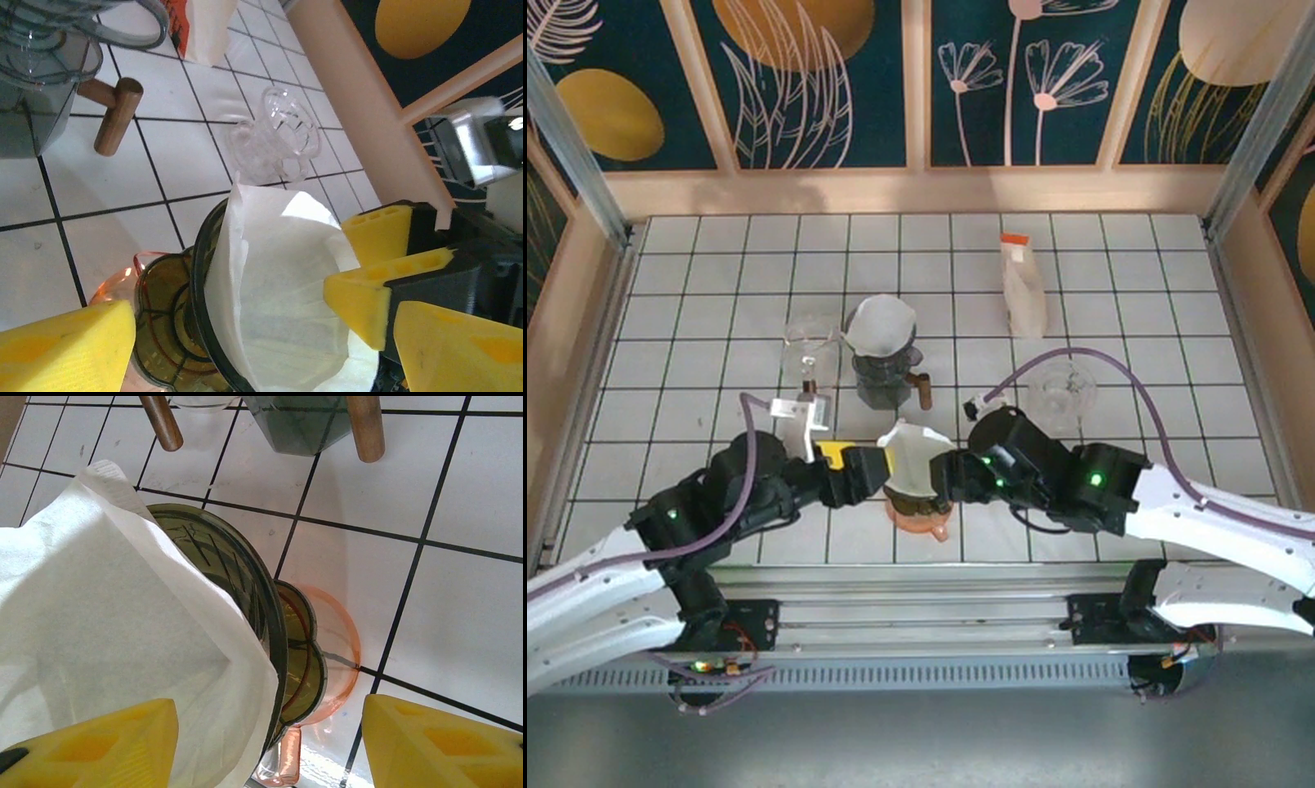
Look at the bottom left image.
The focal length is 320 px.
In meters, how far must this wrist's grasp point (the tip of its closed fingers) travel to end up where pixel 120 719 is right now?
0.04

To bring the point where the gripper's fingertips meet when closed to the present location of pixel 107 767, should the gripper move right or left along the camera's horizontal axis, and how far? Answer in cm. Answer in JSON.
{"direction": "left", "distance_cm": 3.0}

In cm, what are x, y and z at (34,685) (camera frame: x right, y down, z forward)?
(-8.8, 3.5, 12.4)

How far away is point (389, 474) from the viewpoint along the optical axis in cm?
24.8

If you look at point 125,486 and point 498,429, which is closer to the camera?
point 125,486

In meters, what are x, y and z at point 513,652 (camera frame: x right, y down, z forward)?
(0.155, 0.035, 0.197)

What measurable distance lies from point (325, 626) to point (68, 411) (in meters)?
0.47

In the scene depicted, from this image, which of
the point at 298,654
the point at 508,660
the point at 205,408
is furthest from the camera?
the point at 205,408

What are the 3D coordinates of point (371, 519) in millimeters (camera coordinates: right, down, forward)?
(85, -58, 247)

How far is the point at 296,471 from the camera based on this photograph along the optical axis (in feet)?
0.92

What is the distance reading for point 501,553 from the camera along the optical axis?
20.8 centimetres

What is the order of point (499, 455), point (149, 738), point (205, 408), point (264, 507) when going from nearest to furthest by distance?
1. point (149, 738)
2. point (499, 455)
3. point (264, 507)
4. point (205, 408)

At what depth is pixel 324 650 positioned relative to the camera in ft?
0.80

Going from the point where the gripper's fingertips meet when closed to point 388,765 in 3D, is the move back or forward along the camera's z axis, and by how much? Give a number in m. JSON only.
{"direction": "back", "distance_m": 0.018}

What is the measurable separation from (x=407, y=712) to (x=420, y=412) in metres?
0.26

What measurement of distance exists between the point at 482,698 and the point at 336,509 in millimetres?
167

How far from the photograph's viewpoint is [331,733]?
232mm

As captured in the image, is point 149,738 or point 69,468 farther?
point 69,468

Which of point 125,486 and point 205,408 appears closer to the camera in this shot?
point 125,486

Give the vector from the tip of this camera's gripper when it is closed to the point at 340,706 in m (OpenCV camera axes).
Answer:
(0.055, 0.046, 0.139)

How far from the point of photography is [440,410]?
0.24 metres

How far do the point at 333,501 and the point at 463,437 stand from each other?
0.328 ft

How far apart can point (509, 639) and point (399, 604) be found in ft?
0.22

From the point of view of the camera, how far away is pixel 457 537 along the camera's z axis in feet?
0.72

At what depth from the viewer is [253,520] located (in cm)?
29.1

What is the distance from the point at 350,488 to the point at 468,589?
0.12 metres

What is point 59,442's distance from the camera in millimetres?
442
